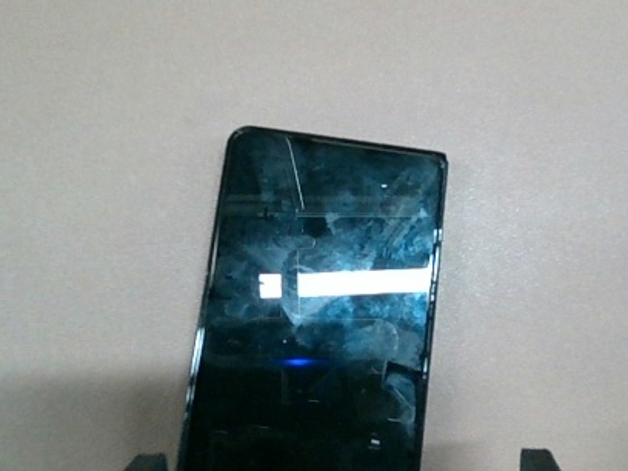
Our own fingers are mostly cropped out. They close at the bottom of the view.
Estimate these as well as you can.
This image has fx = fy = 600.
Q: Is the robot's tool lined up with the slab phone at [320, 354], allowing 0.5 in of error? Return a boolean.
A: False
